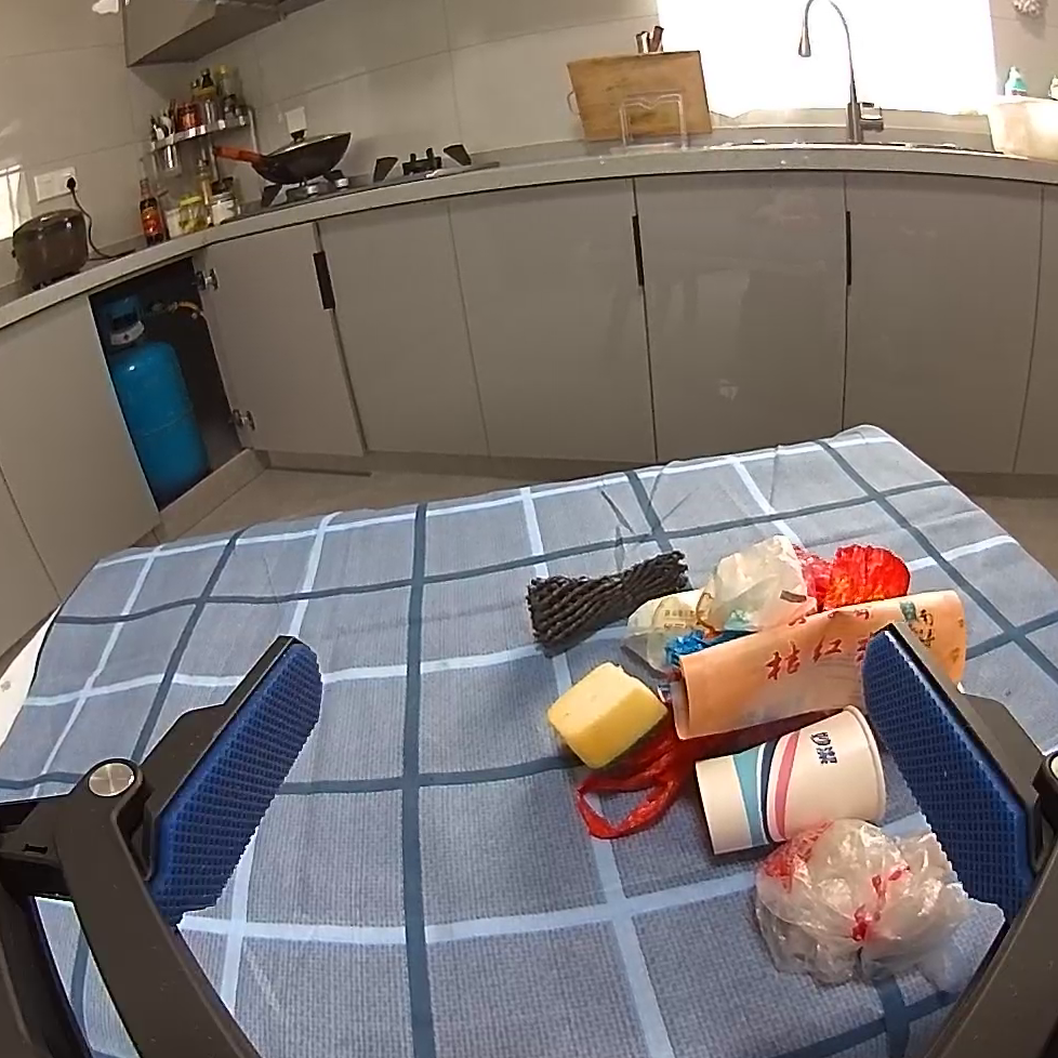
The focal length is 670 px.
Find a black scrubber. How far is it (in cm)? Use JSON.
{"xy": [566, 609], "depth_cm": 44.0}
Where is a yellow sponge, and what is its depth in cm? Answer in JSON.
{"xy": [602, 717], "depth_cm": 32.7}
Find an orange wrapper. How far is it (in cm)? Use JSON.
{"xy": [806, 668], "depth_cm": 30.8}
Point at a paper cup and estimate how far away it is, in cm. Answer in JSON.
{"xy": [811, 776], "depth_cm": 27.2}
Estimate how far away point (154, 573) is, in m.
0.575
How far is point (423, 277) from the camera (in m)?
1.508
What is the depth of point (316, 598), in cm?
53.2
